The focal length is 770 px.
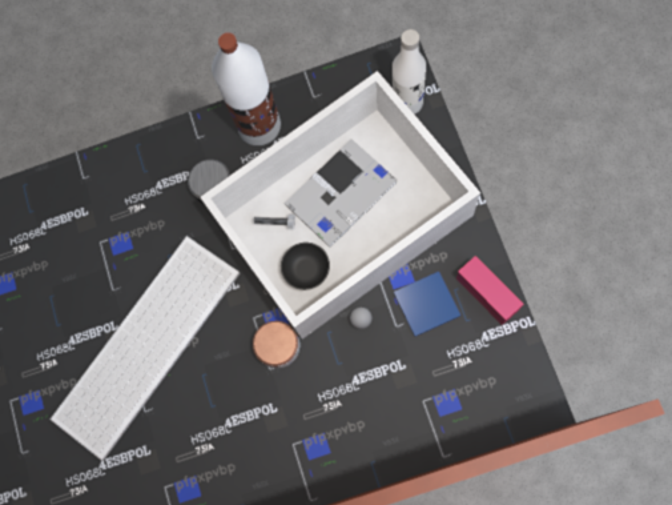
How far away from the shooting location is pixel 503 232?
2.159 metres

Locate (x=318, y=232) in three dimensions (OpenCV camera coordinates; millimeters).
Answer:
(-33, -38, 1476)

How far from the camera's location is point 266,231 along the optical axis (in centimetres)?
149.9

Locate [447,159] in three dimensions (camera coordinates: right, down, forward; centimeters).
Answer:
(19.8, -16.4, 138.8)

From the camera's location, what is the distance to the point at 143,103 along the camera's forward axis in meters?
2.355

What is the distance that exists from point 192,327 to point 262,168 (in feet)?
1.071

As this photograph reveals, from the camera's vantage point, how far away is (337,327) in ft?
4.719

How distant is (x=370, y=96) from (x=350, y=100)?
2.29 inches

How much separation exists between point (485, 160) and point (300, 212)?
900 mm

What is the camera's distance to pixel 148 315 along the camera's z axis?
4.769ft

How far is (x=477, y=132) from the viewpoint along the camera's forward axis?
7.375 ft

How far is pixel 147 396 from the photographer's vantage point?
1.413 m

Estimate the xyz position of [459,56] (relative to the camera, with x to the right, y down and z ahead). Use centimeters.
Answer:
(36.2, -57.3, 231.9)

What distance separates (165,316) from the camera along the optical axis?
1.453 metres

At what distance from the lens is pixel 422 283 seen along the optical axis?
4.730ft
